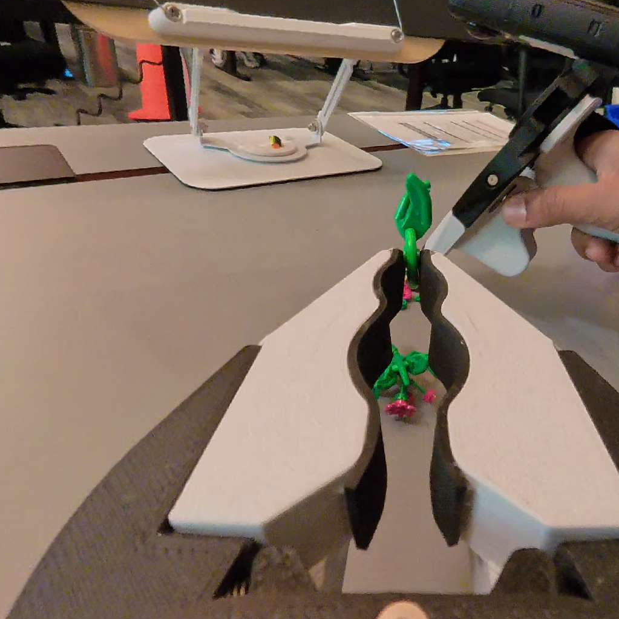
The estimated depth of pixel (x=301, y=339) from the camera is 0.10 m.
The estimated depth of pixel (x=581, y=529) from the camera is 0.06 m.
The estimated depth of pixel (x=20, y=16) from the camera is 1.56 m.
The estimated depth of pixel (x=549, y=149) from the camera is 0.23 m.
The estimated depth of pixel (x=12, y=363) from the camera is 0.28 m.
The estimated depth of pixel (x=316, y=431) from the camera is 0.08 m.
